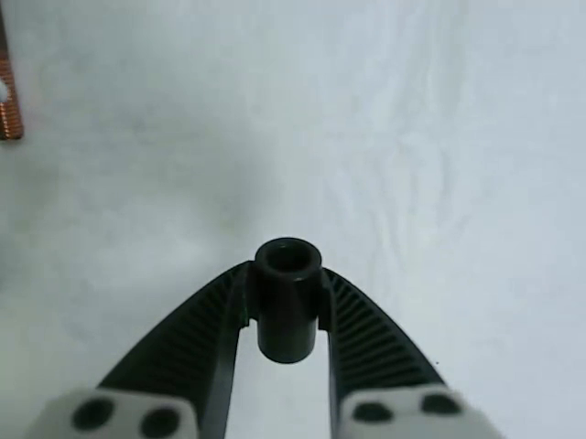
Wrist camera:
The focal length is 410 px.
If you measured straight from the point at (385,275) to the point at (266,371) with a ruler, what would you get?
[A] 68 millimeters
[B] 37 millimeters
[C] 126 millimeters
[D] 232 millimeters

A

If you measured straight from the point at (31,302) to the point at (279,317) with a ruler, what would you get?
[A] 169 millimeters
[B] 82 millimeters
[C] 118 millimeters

C

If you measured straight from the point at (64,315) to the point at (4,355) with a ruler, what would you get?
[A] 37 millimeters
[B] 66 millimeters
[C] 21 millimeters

A

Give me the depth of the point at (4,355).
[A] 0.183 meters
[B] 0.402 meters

A

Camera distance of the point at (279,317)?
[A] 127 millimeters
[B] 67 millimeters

A

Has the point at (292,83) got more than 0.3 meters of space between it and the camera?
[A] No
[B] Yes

A

